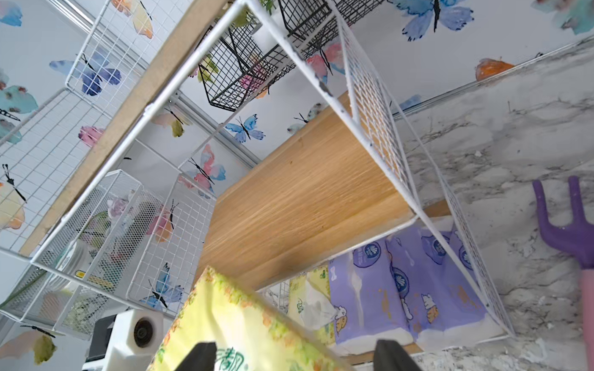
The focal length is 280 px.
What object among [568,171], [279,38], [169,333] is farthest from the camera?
[568,171]

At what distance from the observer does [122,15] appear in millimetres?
654

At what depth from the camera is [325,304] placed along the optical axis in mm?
429

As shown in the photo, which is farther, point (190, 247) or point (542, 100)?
point (190, 247)

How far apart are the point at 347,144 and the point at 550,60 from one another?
0.436 meters

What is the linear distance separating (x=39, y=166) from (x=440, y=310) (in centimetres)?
77.1

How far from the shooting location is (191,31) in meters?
0.119

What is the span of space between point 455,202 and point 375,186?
0.269 metres

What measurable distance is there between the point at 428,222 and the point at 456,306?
0.184 m

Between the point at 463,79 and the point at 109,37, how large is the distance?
811mm

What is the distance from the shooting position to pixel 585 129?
15.30 inches

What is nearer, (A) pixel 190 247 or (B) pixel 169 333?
(B) pixel 169 333

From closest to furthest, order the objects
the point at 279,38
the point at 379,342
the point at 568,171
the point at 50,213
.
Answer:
the point at 379,342
the point at 279,38
the point at 50,213
the point at 568,171

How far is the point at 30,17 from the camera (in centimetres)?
60.6

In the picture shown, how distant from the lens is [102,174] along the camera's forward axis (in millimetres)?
172

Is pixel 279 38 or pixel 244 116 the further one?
pixel 244 116

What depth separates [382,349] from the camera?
0.287 ft

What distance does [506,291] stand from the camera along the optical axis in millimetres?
348

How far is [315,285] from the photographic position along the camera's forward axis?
467 millimetres

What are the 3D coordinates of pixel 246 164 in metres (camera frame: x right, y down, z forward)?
(-0.171, -0.064, 0.944)

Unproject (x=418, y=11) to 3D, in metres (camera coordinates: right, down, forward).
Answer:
(0.209, -0.281, 0.514)

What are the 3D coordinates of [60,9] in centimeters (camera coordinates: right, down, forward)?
(-53.4, -37.0, 63.8)

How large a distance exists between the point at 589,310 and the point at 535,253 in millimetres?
79
